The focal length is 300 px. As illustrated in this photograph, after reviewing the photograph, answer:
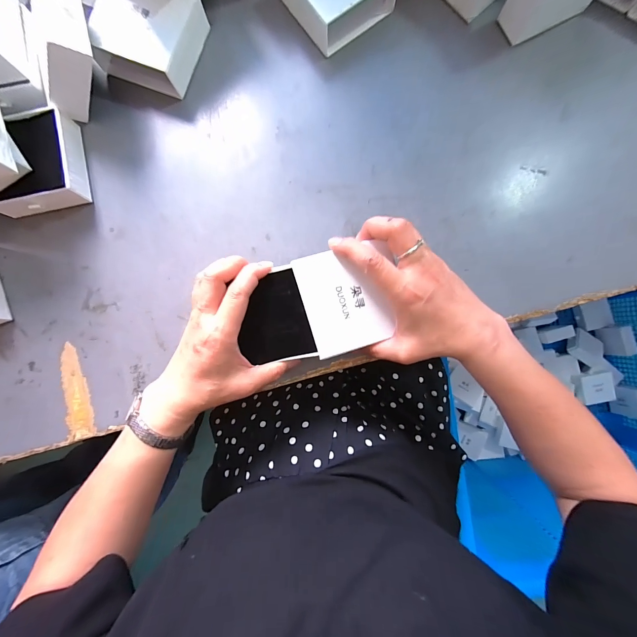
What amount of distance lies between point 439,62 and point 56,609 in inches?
23.05

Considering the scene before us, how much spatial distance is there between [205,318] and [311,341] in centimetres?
9.4

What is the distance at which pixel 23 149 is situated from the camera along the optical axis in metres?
0.30

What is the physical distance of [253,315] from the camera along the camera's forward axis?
269 mm

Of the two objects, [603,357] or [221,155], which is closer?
[221,155]

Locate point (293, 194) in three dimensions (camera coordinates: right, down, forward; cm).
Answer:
(-2.8, -13.4, 32.1)

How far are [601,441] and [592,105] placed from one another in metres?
0.35

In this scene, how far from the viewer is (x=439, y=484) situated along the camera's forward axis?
0.36 m

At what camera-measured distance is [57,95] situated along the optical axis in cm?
29.0

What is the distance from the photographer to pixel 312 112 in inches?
12.84

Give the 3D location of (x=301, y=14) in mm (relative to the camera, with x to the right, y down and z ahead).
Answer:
(-19, -332, 323)

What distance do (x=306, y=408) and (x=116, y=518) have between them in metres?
0.20

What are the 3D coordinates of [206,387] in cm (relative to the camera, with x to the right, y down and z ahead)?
(-9.3, 5.8, 24.6)

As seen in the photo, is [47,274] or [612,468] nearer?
[612,468]

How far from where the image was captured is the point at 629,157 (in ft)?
1.04

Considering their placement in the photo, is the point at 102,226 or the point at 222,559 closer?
the point at 222,559

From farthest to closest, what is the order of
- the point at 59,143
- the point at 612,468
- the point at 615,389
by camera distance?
1. the point at 615,389
2. the point at 59,143
3. the point at 612,468

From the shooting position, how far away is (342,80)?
327 mm

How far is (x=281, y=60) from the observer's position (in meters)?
0.33

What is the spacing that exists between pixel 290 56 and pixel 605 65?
1.148ft

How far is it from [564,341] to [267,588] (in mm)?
1214

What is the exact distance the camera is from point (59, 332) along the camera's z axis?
316 millimetres

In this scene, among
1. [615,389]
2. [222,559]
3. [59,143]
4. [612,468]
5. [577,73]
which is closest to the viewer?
[222,559]
